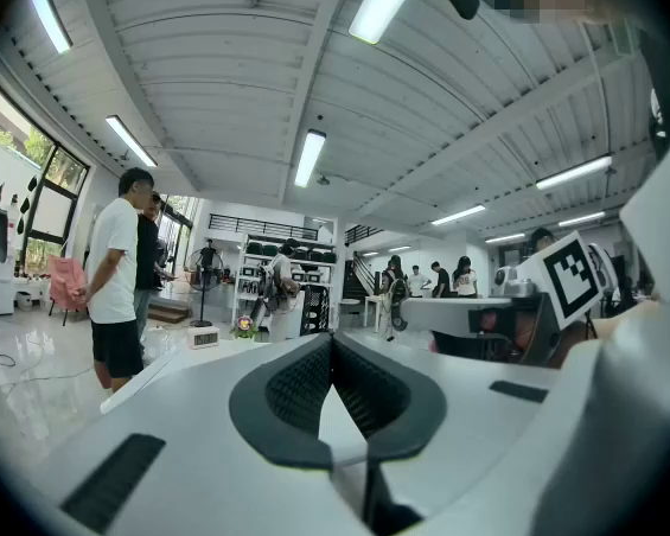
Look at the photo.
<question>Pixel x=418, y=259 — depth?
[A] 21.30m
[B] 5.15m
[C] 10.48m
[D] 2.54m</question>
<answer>B</answer>
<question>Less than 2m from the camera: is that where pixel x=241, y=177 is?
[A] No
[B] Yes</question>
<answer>A</answer>
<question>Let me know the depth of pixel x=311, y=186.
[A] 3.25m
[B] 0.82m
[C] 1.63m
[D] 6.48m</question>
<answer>A</answer>
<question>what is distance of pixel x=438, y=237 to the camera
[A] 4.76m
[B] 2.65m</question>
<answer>A</answer>
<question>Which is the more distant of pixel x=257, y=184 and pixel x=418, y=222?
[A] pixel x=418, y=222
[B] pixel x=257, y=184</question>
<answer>A</answer>
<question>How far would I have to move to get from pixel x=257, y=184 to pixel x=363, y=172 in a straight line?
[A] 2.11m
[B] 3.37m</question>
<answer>A</answer>
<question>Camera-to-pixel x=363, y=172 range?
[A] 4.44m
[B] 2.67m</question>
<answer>B</answer>
